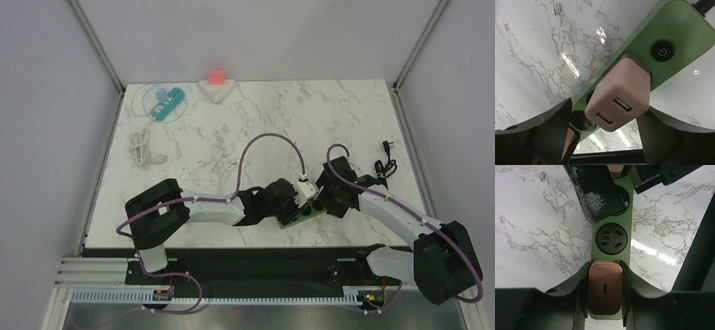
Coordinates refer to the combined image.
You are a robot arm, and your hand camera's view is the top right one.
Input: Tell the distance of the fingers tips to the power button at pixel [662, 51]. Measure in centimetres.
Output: 8.0
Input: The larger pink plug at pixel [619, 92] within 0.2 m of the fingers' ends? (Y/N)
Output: Y
